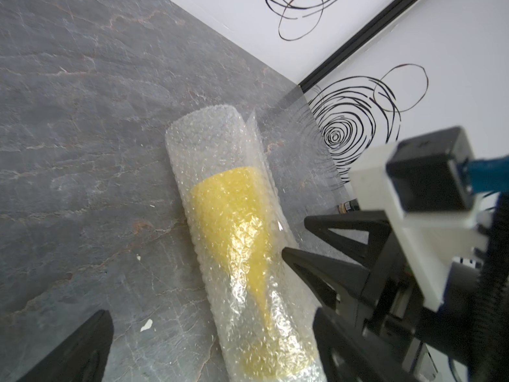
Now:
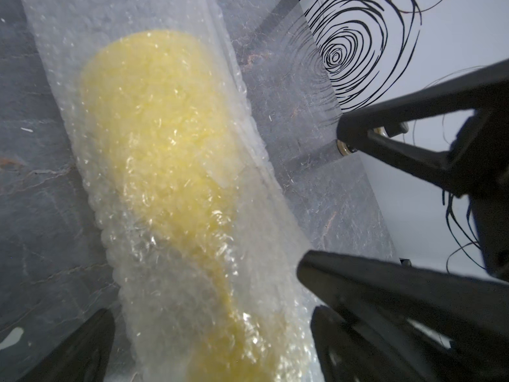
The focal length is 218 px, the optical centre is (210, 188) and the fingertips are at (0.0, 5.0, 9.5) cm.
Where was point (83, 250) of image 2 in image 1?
[177, 278]
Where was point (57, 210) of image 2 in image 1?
[165, 253]
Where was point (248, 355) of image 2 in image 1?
[283, 346]
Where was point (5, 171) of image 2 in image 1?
[144, 230]
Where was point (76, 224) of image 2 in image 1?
[174, 262]
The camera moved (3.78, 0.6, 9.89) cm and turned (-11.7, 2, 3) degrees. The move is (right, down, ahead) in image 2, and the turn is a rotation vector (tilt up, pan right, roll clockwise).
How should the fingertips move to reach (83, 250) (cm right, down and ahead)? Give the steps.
In image 1: (177, 278)
Lens distortion: small
Corrected for the turn = (177, 278) rotated by (11.7, -2, -3) degrees = (175, 231)
Disparity in x = 175 - 83 = 92 px
Pixels from centre = 175 - 210 = -35 px
Depth = (focal length * move right - pixels from centre * move ahead) / disparity = (218 * 3.78 - (-35) * 9.89) / 92 = (824.04 - (-346.15)) / 92 = 1170.19 / 92 = 12.7 cm
Right of the camera ~ -7.5 cm
Down from the camera ~ 3.4 cm
Offset = (right, down, depth) - fingertips = (-7.5, 3.4, 12.7) - (0.0, 5.0, 9.5) = (-7.5, -1.6, 3.2) cm
Between the fingers? no
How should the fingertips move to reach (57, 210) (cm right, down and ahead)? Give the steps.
In image 1: (165, 253)
Lens distortion: small
Corrected for the turn = (165, 253) rotated by (11.7, -2, -3) degrees = (161, 209)
Disparity in x = 161 - 57 = 104 px
Pixels from centre = 161 - 210 = -49 px
Depth = (focal length * move right - pixels from centre * move ahead) / disparity = (218 * 3.78 - (-49) * 9.89) / 104 = (824.04 - (-484.61)) / 104 = 1308.65 / 104 = 12.6 cm
Right of the camera = (x - centre x) * depth / focal length = (57 - 210) * 12.6 / 218 = -8.8 cm
Down from the camera = (y - centre y) * depth / focal length = (210 - 188) * 12.6 / 218 = 1.3 cm
Offset = (right, down, depth) - fingertips = (-8.8, 1.3, 12.6) - (0.0, 5.0, 9.5) = (-8.8, -3.7, 3.1) cm
Between the fingers? no
